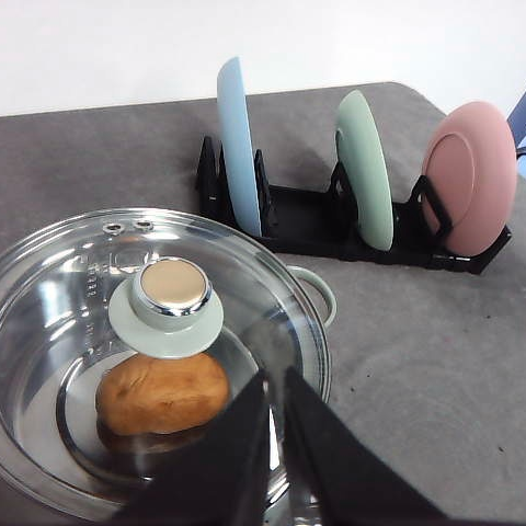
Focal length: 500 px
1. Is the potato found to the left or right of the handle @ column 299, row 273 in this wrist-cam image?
left
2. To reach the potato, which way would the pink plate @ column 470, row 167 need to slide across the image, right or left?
left
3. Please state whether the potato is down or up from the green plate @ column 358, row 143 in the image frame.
down
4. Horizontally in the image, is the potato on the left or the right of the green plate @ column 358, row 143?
left
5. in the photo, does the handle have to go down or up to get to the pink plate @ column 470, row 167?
up
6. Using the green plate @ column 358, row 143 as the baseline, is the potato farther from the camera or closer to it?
closer
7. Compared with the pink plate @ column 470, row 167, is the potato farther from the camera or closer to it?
closer
